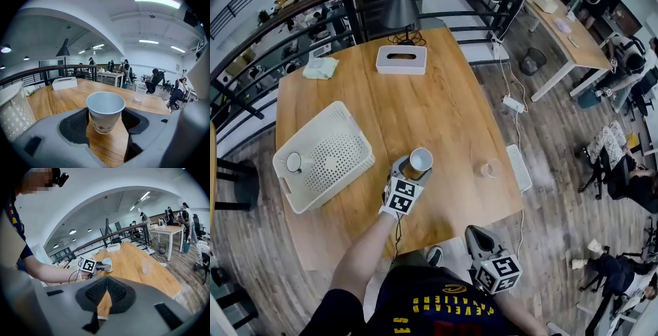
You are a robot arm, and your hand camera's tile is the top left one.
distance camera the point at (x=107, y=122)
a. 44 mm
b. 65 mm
b

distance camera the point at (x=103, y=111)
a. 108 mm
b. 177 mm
a

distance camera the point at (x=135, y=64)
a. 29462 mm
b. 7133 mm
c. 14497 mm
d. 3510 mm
d

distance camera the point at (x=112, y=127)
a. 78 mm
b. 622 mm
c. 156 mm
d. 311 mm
a

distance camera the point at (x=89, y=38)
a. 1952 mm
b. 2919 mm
b

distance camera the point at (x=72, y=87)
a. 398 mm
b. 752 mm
a

